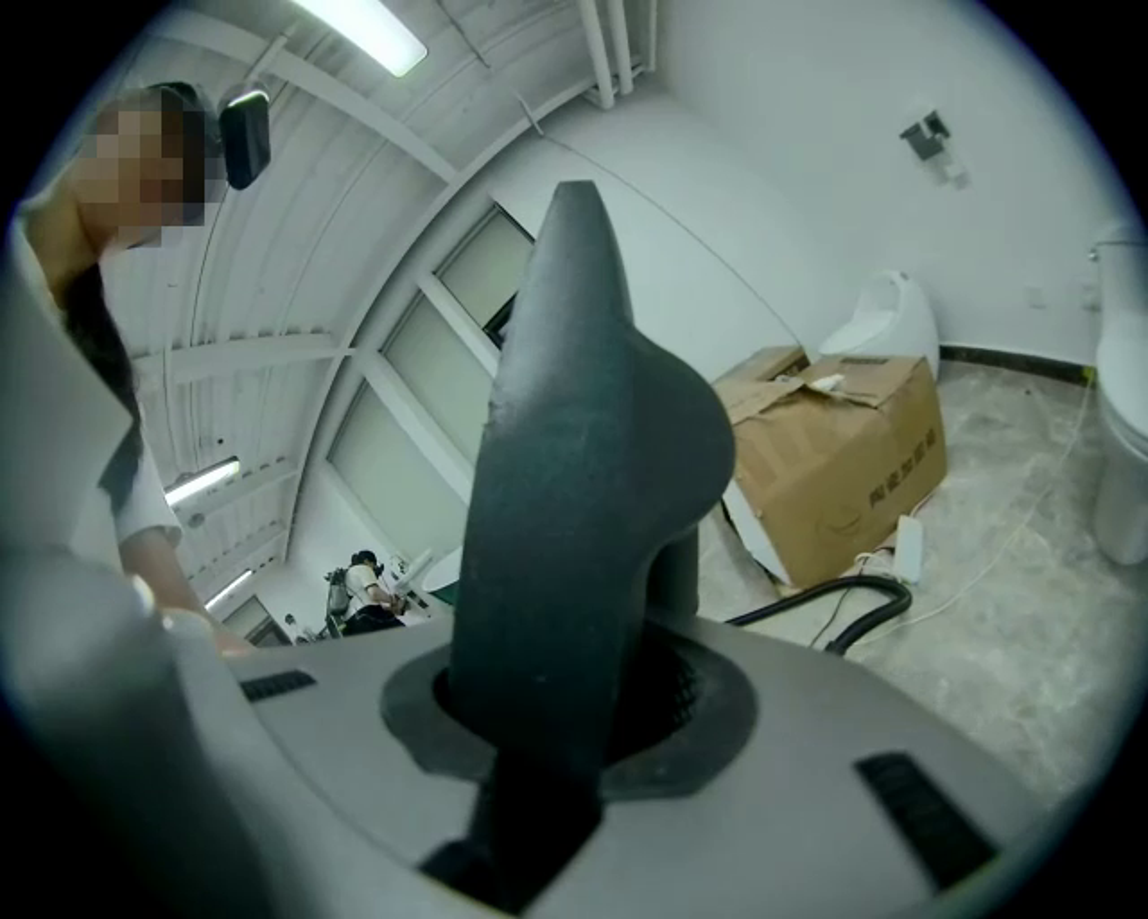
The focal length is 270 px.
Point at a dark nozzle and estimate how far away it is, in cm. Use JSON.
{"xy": [571, 485], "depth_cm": 5.8}
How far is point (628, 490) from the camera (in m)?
0.059
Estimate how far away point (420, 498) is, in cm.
252.9
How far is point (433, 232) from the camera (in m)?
1.548
